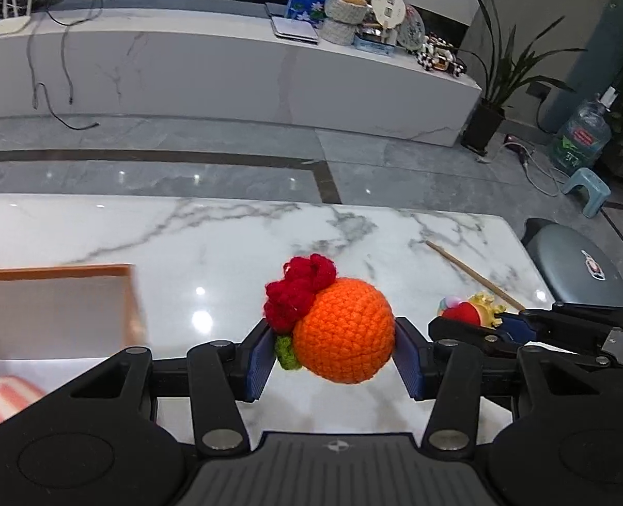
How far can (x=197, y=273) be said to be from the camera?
0.345 metres

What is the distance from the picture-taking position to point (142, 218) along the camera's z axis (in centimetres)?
36.8

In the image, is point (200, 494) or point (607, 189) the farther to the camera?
point (607, 189)

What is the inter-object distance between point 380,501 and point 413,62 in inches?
57.95

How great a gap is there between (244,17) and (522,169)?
1.405m

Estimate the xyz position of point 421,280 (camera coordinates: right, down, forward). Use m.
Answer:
(0.120, 0.030, 0.411)

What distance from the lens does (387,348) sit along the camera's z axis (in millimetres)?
130

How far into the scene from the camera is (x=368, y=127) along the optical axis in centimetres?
137.4

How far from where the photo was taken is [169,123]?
45.50 inches

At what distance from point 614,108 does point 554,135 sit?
17.73 inches

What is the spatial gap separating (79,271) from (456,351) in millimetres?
190

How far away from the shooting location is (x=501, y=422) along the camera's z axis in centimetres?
30.9

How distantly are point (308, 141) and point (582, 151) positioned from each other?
1516 millimetres

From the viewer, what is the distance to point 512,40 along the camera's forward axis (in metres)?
1.260

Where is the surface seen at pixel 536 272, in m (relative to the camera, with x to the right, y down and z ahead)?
(0.313, 0.031, 0.475)

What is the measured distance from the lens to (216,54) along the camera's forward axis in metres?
1.047

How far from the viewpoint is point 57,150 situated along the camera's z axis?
0.949 m

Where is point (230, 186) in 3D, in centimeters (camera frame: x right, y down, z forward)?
(-22.3, -18.1, 103.5)

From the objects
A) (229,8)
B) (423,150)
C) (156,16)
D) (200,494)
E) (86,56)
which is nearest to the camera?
(200,494)

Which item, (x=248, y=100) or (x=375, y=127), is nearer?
(x=248, y=100)

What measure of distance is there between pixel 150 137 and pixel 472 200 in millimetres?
1114

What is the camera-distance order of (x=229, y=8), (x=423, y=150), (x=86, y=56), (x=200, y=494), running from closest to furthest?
(x=200, y=494), (x=86, y=56), (x=229, y=8), (x=423, y=150)

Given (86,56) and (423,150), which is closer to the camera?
(86,56)
